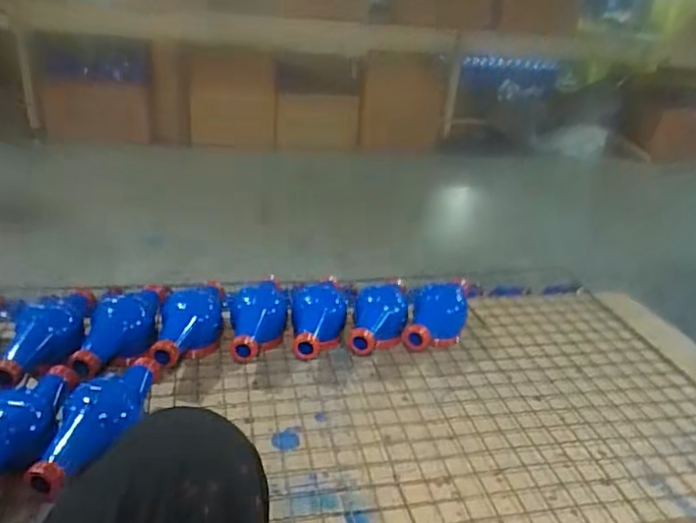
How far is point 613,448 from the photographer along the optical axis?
813mm

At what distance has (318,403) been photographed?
2.817ft

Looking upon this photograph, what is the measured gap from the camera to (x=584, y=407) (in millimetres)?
889

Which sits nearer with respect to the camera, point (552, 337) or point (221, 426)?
point (221, 426)

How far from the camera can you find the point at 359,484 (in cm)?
73.1

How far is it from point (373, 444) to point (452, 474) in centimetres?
11.1

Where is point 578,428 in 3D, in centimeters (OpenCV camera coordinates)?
(32.9, 23.8, 84.3)

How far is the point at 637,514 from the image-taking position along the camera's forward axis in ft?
2.357

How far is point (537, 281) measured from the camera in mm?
1343

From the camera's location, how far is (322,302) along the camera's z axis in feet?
3.157

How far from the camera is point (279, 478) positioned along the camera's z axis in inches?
28.55

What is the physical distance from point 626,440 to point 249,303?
59.2cm

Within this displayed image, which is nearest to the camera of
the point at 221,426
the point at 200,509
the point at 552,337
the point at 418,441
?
the point at 200,509

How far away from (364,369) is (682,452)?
0.462 m

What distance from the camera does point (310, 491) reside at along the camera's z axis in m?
0.715

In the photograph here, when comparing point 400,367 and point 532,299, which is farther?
point 532,299

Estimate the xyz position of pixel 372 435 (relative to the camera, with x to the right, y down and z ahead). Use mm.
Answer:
(33, 238, 811)

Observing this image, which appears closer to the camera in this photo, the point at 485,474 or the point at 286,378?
the point at 485,474

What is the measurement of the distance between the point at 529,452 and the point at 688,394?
31.0cm

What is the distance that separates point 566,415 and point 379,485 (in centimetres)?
31.8

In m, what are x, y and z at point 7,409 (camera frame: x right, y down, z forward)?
(-0.398, 0.173, 0.691)

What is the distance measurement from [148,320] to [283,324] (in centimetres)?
21.7

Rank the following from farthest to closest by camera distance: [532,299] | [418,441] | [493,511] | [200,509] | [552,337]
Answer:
1. [532,299]
2. [552,337]
3. [418,441]
4. [493,511]
5. [200,509]
